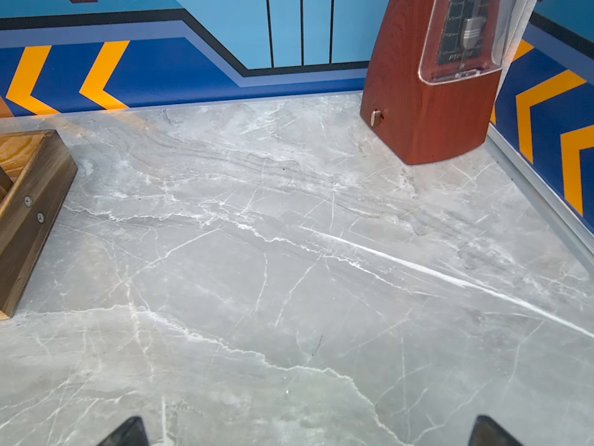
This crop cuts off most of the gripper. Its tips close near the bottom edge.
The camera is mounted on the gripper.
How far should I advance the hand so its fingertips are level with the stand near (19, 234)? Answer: Approximately 139 millimetres.
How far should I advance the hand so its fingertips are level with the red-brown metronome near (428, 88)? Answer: Approximately 225 millimetres.
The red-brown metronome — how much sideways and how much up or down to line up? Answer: 94 millimetres right, then 76 millimetres up.
